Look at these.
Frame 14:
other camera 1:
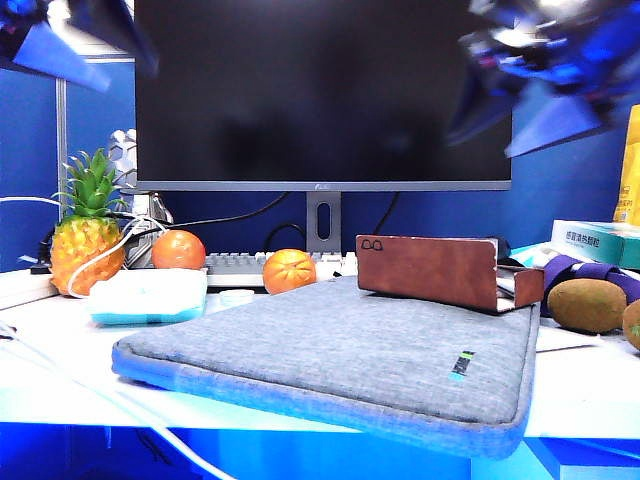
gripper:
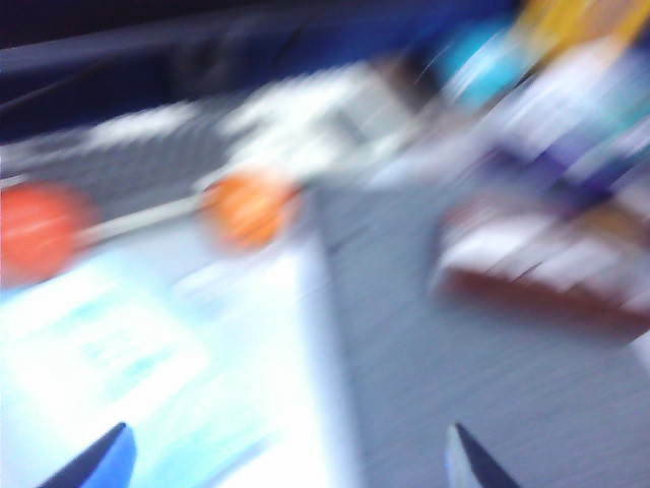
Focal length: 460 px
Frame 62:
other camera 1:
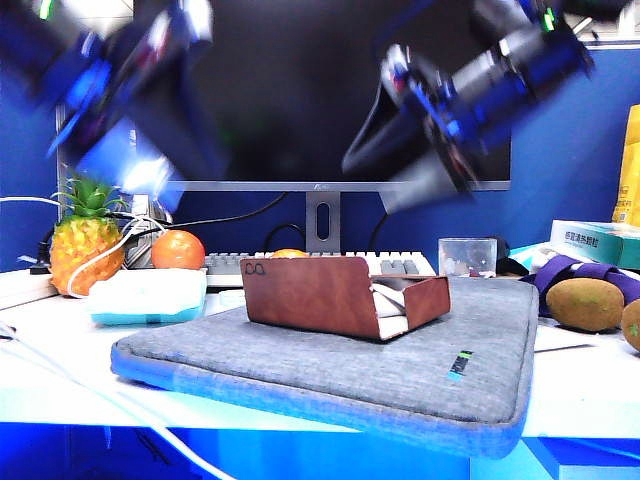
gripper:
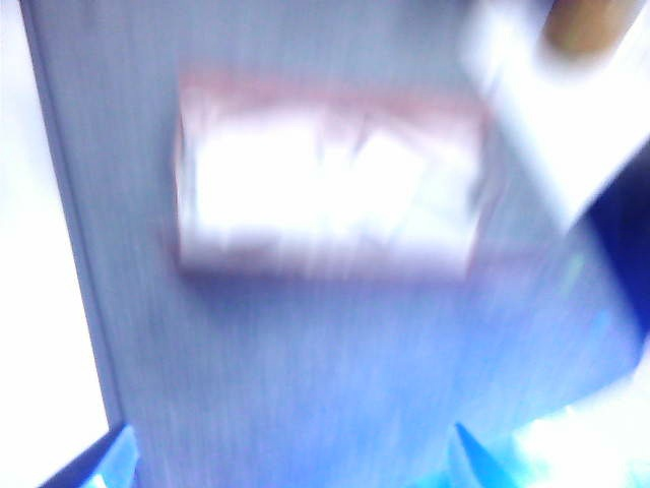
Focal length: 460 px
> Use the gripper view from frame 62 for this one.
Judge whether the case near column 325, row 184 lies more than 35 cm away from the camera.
no
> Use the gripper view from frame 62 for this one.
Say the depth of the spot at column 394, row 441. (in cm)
21.1 cm
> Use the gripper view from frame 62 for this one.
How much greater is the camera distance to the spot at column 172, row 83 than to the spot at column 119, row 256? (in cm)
3.9 cm
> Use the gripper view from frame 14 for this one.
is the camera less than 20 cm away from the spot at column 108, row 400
no
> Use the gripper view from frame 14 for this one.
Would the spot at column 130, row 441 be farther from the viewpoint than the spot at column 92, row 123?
no
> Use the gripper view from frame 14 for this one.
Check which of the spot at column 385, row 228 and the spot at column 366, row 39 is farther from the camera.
the spot at column 366, row 39
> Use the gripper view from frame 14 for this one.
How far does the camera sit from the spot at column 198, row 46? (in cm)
48.6 cm
